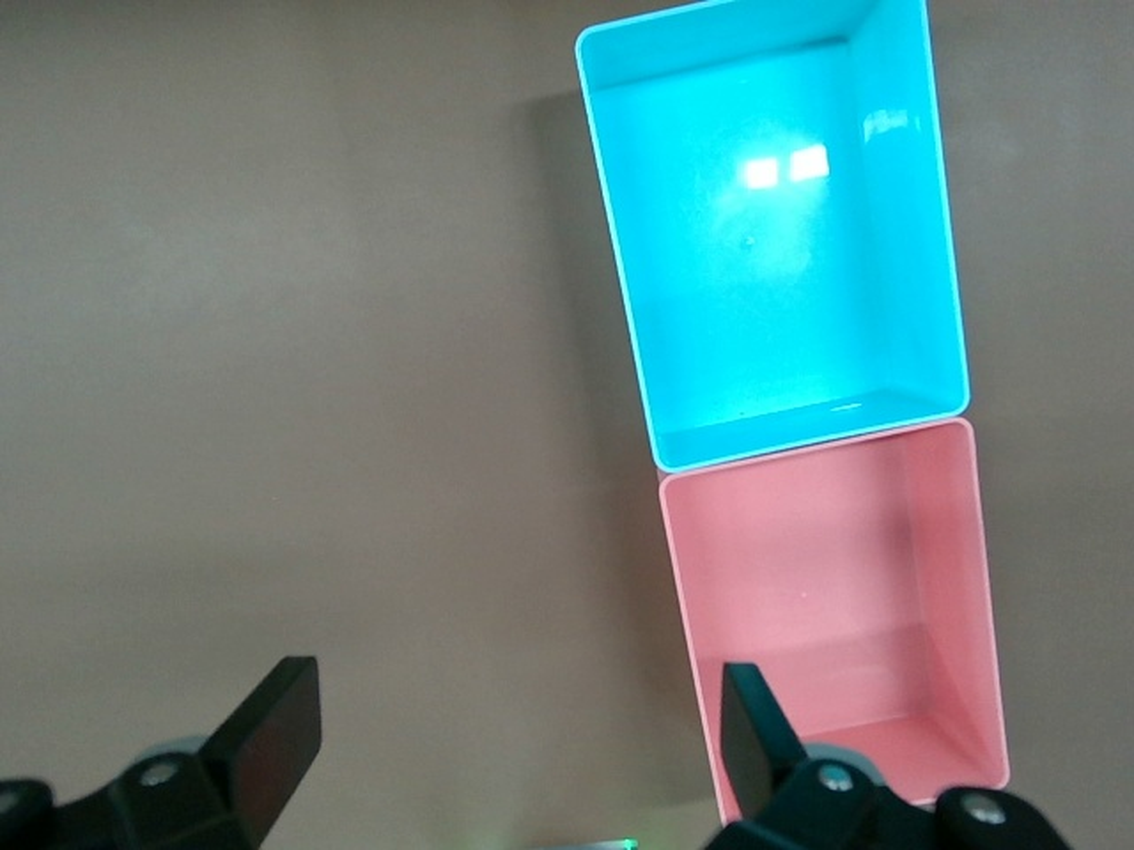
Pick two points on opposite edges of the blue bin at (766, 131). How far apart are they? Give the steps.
Real size ≈ 25.2 cm
Edge pixels: (616, 251), (944, 188)
Apparent size = √((944 − 616)² + (251 − 188)²) = 334 px
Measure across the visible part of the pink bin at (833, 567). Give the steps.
Real size ≈ 25.7 cm
Edge pixels: (691, 655), (989, 601)
Apparent size = √((989 − 691)² + (655 − 601)²) = 303 px
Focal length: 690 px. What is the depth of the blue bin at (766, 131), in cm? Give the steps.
Depth = focal length × real size ÷ apparent size = 690 × 25.2 ÷ 334 = 52.1 cm
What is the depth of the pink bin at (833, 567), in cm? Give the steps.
Depth = focal length × real size ÷ apparent size = 690 × 25.7 ÷ 303 = 58.5 cm
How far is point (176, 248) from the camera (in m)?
0.587
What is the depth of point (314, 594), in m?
0.638
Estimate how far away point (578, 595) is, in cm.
63.9
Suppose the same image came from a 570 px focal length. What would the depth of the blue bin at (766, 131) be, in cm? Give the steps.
Depth = focal length × real size ÷ apparent size = 570 × 25.2 ÷ 334 = 43.0 cm
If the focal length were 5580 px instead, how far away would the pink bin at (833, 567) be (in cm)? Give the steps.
Depth = focal length × real size ÷ apparent size = 5580 × 25.7 ÷ 303 = 473.3 cm
